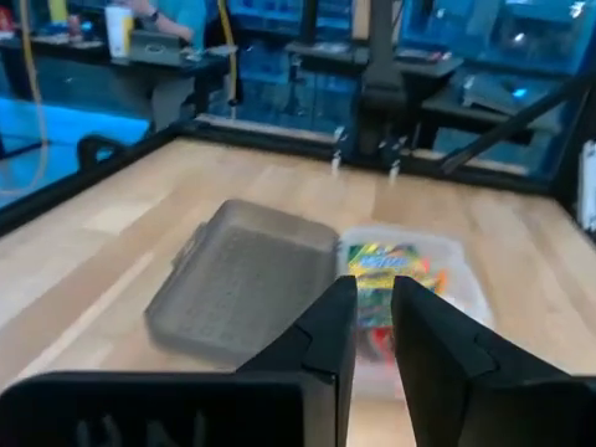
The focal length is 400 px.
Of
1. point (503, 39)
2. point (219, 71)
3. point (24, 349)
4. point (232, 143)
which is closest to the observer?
point (24, 349)

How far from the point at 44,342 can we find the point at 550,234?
25.29 inches

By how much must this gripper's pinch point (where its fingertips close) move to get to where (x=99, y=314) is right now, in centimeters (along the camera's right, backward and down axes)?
(-19.0, -25.3, 5.8)

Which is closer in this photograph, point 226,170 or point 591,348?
point 591,348

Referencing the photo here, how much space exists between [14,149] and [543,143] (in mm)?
3408

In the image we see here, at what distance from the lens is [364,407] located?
28.9 cm

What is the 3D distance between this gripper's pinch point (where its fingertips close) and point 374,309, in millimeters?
240

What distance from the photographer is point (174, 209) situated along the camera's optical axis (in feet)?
1.800

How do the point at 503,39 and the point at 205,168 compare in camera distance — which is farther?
the point at 503,39

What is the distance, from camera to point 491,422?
0.049m

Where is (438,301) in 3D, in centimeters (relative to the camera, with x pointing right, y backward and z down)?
(3.0, -8.4, 1.7)

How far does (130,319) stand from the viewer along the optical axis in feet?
1.177

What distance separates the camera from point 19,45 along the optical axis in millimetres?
2160

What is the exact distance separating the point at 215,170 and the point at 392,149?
327mm

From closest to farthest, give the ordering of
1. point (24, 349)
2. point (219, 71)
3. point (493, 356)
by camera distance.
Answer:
1. point (493, 356)
2. point (24, 349)
3. point (219, 71)

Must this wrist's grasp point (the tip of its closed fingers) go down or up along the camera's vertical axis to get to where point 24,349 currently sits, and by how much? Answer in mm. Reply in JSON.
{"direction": "down", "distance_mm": 76}

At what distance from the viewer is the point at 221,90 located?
2.461m

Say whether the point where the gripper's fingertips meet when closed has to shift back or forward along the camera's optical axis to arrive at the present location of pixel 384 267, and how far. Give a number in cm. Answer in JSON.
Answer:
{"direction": "forward", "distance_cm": 28.6}

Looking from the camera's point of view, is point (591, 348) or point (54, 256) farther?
point (54, 256)

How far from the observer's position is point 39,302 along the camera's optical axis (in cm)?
37.1

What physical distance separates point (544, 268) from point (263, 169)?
461mm

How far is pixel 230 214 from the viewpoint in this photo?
47.4cm

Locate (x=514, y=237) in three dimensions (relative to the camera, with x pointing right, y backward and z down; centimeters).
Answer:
(31.7, -55.8, 2.1)

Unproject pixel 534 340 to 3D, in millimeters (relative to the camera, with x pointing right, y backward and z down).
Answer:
(228, -364, 114)

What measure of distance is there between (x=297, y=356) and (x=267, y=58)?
11.249 feet

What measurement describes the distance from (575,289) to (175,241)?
479mm

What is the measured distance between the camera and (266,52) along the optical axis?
3.201 meters
